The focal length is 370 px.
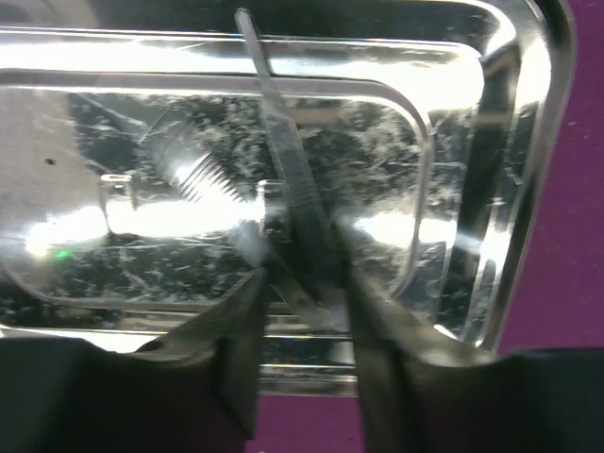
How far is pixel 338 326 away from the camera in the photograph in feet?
0.534

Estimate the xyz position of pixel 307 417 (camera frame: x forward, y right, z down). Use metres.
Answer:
(0.184, -0.001, 0.092)

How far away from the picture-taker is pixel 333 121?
0.130 m

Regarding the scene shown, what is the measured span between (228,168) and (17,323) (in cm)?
12.0

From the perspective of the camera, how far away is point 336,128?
131 mm

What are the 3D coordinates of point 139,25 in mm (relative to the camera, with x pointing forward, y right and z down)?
(118, -55, -66)

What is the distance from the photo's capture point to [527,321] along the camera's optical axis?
0.535ft

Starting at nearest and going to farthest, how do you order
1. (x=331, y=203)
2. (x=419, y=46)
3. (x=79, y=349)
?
(x=79, y=349) < (x=419, y=46) < (x=331, y=203)

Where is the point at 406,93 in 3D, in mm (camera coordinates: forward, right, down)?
(126, 33, -47)

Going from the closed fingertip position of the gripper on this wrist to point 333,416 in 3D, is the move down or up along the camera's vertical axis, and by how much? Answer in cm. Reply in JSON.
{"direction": "down", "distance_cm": 7.4}

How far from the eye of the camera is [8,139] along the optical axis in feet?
0.431

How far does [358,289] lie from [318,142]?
0.054 meters

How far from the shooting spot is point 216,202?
14.1 centimetres

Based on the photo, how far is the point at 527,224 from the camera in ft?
0.458

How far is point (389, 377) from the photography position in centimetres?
6.8

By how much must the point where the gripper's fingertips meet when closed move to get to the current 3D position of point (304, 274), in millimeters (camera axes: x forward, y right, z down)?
(3, -1, -1)

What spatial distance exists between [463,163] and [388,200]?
1.19 inches

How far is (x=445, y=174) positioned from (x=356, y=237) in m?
0.041

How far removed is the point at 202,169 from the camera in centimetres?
13.6

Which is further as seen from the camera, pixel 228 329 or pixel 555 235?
pixel 555 235

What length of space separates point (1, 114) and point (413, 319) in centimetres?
15.2

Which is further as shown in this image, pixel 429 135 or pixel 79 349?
pixel 429 135

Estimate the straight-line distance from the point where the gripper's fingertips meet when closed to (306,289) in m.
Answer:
0.008

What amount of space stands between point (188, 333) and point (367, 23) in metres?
0.107

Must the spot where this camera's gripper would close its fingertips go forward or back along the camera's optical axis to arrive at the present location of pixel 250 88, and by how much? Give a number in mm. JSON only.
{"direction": "back", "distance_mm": 24}

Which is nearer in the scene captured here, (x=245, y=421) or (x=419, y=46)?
(x=245, y=421)

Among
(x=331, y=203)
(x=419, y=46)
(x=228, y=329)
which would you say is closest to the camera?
(x=228, y=329)
